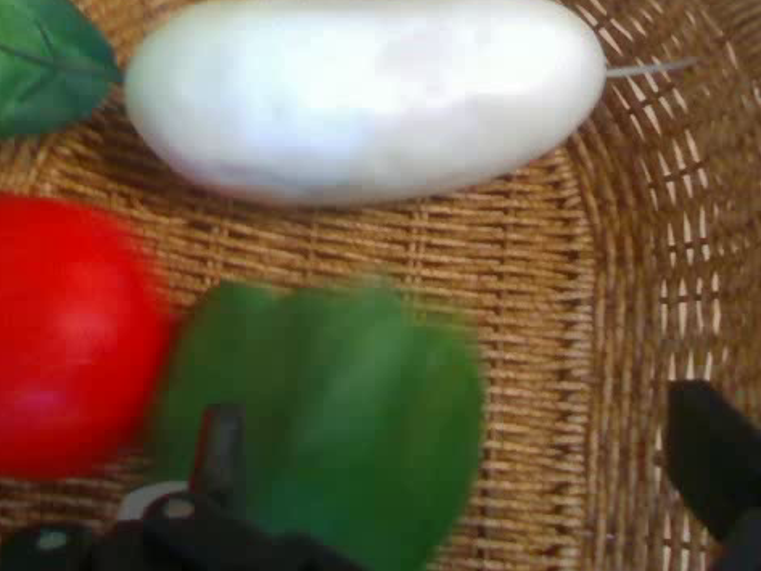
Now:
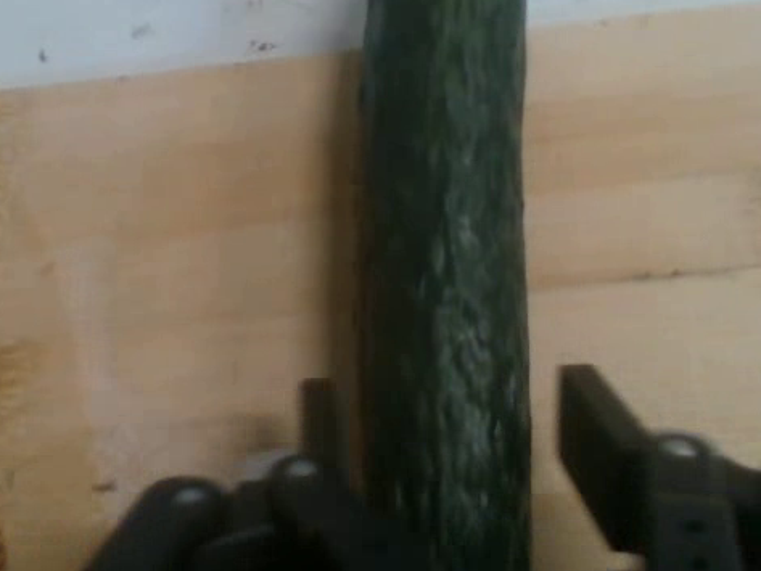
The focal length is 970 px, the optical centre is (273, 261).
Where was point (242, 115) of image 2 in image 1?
out of view
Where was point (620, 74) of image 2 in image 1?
out of view
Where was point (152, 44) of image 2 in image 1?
out of view
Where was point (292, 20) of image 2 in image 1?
out of view
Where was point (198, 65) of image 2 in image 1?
out of view
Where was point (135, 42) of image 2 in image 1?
out of view
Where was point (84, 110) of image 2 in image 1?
out of view
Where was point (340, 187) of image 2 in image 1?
out of view
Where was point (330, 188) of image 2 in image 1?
out of view
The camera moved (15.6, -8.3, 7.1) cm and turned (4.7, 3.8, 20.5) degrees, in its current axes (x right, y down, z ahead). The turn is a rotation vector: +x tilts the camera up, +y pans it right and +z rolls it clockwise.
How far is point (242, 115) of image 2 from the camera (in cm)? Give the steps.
In image 1: out of view, so can't triangulate
Estimated depth ≈ 25.9 cm
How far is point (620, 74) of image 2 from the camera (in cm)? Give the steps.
In image 1: out of view, so can't triangulate
Estimated depth ≈ 25.2 cm
